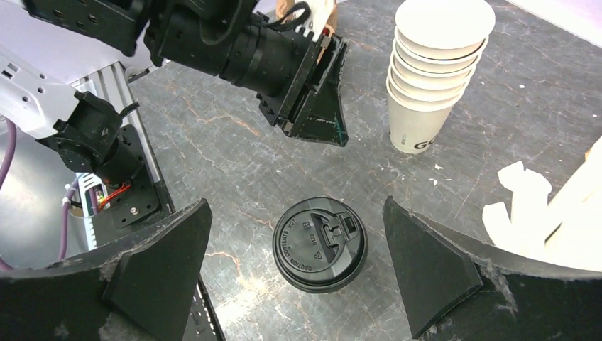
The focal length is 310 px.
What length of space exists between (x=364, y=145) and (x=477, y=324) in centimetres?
40.2

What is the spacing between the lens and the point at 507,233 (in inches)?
7.29

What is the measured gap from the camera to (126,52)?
0.745 feet

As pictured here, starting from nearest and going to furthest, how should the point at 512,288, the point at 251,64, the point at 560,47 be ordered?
1. the point at 512,288
2. the point at 251,64
3. the point at 560,47

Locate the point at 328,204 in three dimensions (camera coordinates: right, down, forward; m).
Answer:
(0.028, 0.032, 0.294)

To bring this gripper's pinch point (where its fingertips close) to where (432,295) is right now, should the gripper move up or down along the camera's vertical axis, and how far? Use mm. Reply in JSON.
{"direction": "down", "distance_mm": 22}

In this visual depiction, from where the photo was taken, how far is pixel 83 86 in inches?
25.40

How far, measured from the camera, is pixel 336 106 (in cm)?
31.0

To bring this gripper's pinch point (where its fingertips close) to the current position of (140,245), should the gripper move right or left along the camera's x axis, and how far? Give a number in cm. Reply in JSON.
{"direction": "left", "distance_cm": 4.5}

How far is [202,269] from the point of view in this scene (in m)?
0.404

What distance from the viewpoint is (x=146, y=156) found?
0.517 meters

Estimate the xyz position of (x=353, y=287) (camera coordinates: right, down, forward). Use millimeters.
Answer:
(64, 138, 365)

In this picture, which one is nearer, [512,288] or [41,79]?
[512,288]

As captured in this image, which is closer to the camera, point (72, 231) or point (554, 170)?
point (554, 170)

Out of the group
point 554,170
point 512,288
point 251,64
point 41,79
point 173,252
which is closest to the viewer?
point 512,288

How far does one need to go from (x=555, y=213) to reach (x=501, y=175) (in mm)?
43

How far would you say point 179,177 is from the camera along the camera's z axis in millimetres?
486

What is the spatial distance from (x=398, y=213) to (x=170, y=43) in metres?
0.204

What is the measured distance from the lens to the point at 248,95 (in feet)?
1.817

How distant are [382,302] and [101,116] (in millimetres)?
421

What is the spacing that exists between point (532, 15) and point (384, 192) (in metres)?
0.451

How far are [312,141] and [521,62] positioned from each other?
1.366 ft

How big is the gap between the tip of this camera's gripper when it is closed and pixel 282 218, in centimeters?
15.3

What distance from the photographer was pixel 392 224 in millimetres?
134

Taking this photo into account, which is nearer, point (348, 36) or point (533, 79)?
point (533, 79)

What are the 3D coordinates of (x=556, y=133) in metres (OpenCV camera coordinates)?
(0.358, -0.053, 0.424)

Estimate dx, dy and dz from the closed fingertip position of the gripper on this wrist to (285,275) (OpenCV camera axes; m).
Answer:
(-0.012, 0.079, 0.131)
